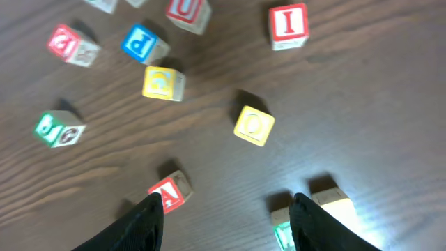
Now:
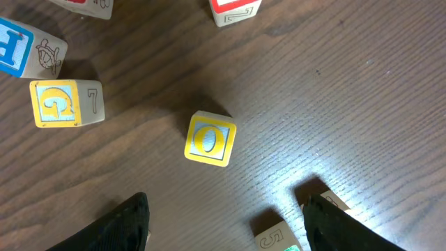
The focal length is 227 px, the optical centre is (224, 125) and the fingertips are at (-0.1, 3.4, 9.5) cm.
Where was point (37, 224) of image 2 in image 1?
[117, 166]
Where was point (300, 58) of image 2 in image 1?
[329, 82]
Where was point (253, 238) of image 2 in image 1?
[269, 214]
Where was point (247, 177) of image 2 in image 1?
[273, 162]
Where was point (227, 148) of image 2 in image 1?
[265, 133]
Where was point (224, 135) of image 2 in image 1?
[264, 124]
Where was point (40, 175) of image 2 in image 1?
[128, 132]
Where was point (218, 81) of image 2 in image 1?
[265, 88]
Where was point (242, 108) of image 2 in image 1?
[279, 110]
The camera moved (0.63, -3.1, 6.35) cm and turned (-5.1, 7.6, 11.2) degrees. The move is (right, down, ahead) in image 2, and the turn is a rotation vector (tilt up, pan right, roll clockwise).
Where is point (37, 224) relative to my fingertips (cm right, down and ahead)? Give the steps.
Match in image 1: (117, 166)
Lens distortion: small
With the camera's turn undone = (117, 166) rotated by (5.1, -7.6, -11.2) degrees = (89, 172)
Parallax in x = 89 - 37 = 52 px
Pixels from centre = 89 - 224 = -135 px
Depth = (focal length * move right - pixels from centre * move ahead) / parallax = (227 * 0.63 - (-135) * 6.35) / 52 = (143.01 - (-857.25)) / 52 = 1000.26 / 52 = 19.2 cm
Right of the camera ≈ -16.0 cm
Down from the camera ≈ 8.5 cm
Offset = (right, down, depth) - fingertips = (-16.0, 8.5, 19.2) - (-0.1, 3.4, 9.5) = (-15.9, 5.1, 9.7) cm
Between the fingers? no
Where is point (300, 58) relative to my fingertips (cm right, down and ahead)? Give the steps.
Match in image 1: (329, 82)
Lens distortion: small
With the camera's turn undone = (329, 82) rotated by (5.1, -7.6, -11.2) degrees = (285, 47)
Parallax in x = 285 - 300 = -15 px
Pixels from centre = 285 - 224 = 61 px
Depth = (focal length * move right - pixels from centre * move ahead) / parallax = (227 * 0.63 - 61 * 6.35) / (-15) = (143.01 - 387.35) / (-15) = -244.34 / (-15) = 16.3 cm
Right of the camera = (x - centre x) * depth / focal length = (300 - 224) * 16.3 / 227 = 5.5 cm
Down from the camera = (y - centre y) * depth / focal length = (58 - 125) * 16.3 / 227 = -4.8 cm
Offset = (right, down, depth) - fingertips = (5.5, -4.8, 16.3) - (-0.1, 3.4, 9.5) = (5.6, -8.2, 6.8) cm
Between the fingers? no
